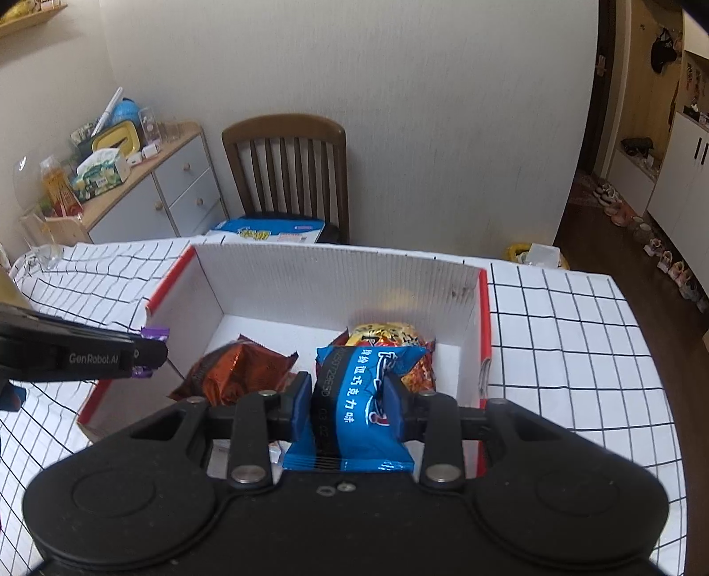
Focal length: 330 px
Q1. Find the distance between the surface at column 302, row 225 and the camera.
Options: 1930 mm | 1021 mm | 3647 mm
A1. 1021 mm

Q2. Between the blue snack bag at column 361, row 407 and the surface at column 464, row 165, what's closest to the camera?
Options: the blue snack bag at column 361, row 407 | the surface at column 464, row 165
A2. the blue snack bag at column 361, row 407

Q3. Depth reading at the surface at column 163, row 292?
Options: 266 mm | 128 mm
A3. 266 mm

